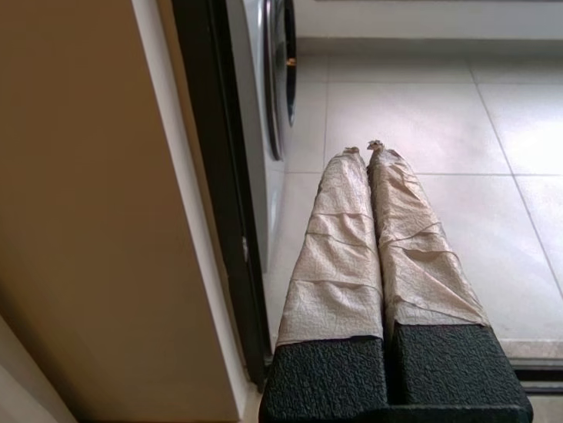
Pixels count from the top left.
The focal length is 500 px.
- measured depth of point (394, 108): 182.3 cm.
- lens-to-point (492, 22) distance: 206.2 cm.
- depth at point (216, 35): 54.6 cm.
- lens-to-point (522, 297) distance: 119.7 cm.
